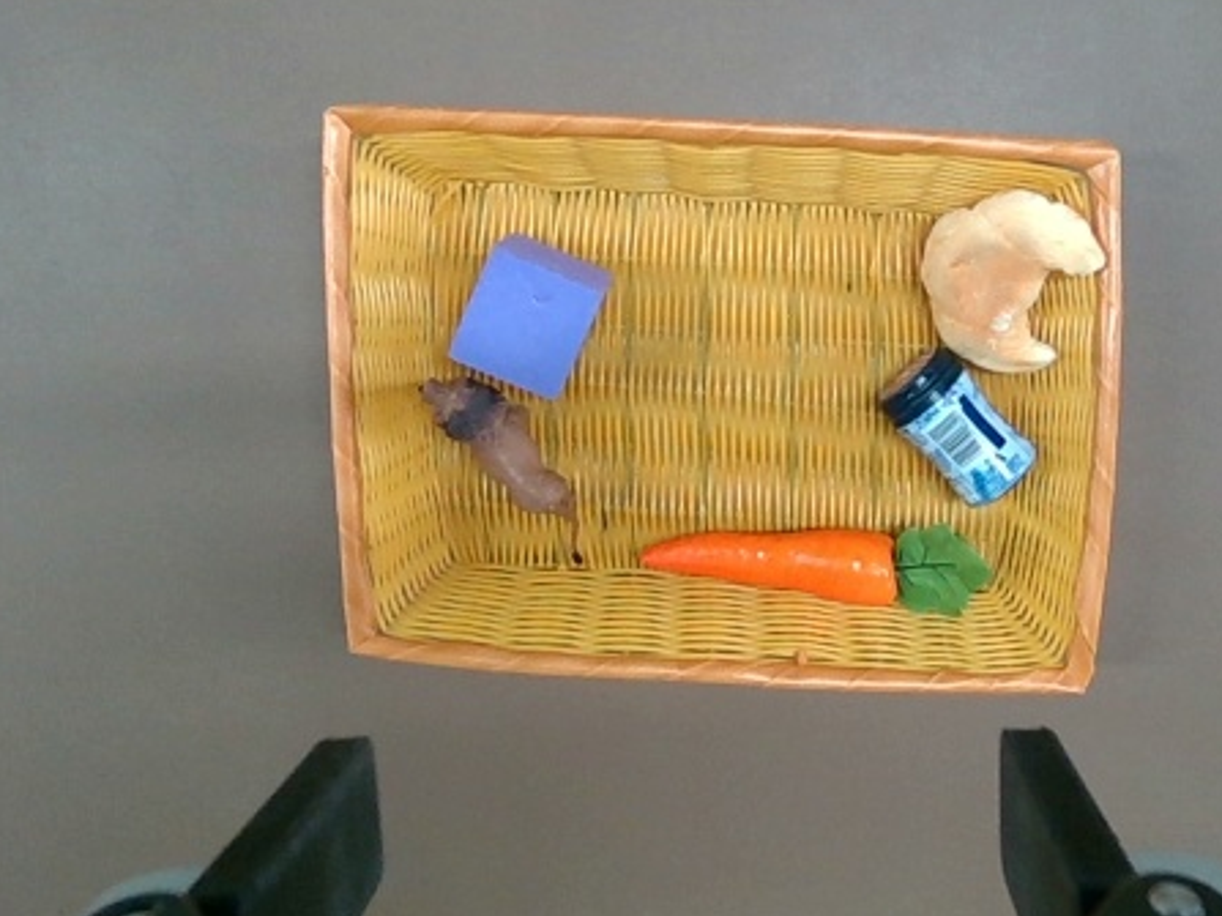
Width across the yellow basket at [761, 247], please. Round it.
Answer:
39 cm.
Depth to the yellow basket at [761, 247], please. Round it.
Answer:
57 cm.
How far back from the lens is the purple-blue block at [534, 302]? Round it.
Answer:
52 cm.
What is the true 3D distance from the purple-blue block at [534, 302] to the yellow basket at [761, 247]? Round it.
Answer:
13 cm.
